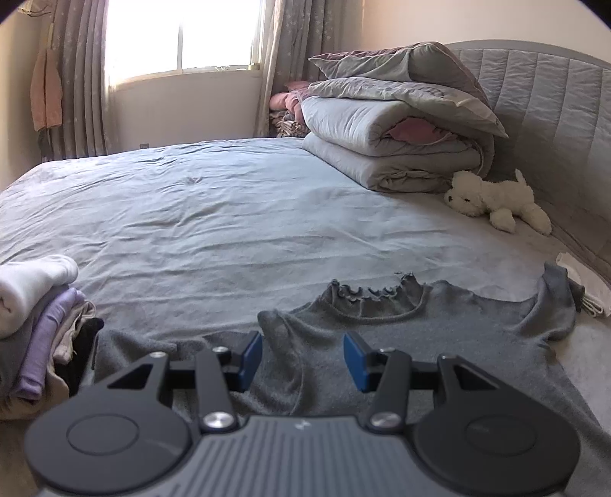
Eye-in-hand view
Say which is more distant from the camera: the spot at (503,318) or the spot at (105,72).
The spot at (105,72) is the more distant one.
Estimate depth: the spot at (530,286).
That's 37.2 cm.
The spot at (472,332) — depth?
Roughly 27.6 cm from the viewpoint.
